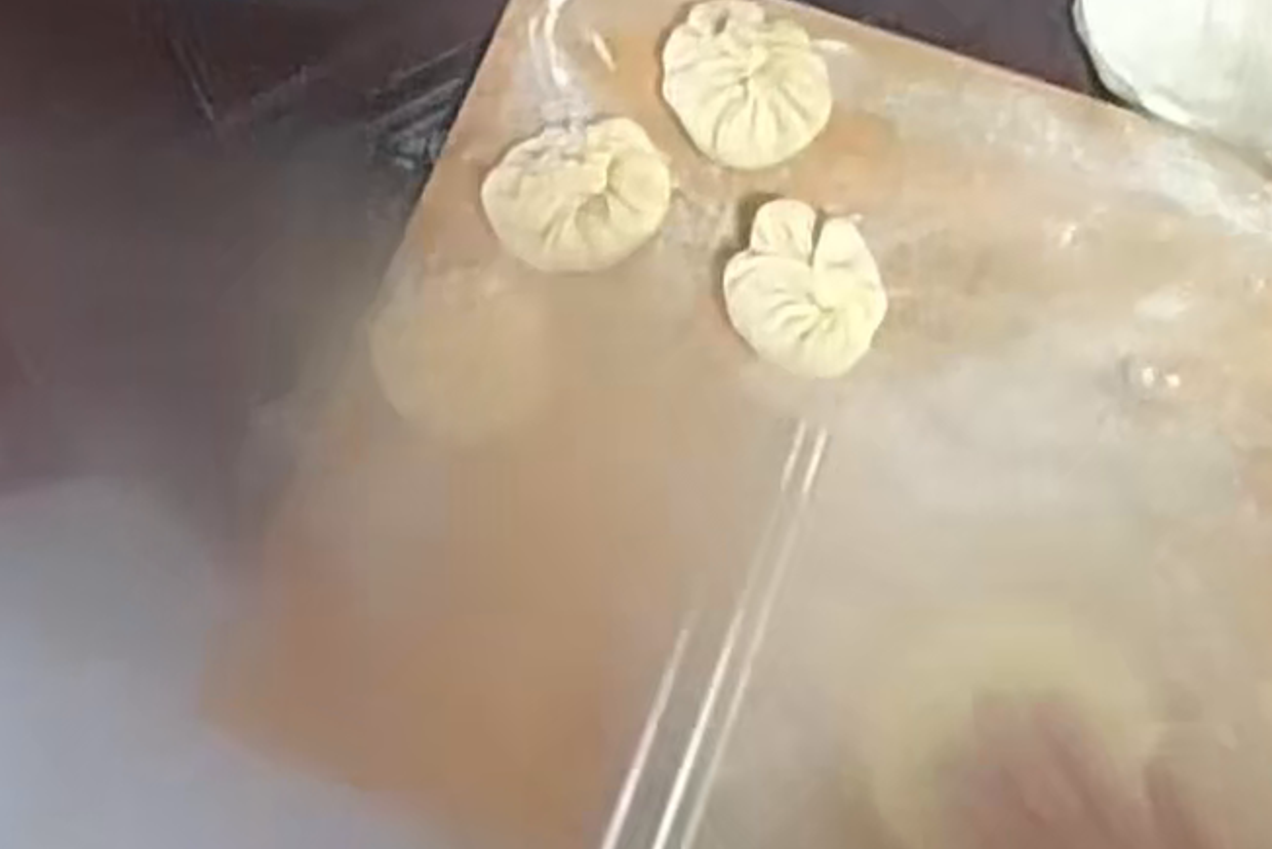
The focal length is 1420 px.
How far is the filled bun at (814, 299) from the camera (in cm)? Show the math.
Endpoints: (800, 200), (800, 378)
True size ≈ 6.7 cm
Size in pixels = 378 - 200 = 178 px
Distance = focal length × true size / size in pixels = 1420 × 6.7 / 178 = 53.4 cm
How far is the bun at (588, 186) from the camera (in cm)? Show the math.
Endpoints: (479, 193), (674, 193)
True size ≈ 7.5 cm
Size in pixels = 674 - 479 = 195 px
Distance = focal length × true size / size in pixels = 1420 × 7.5 / 195 = 54.6 cm
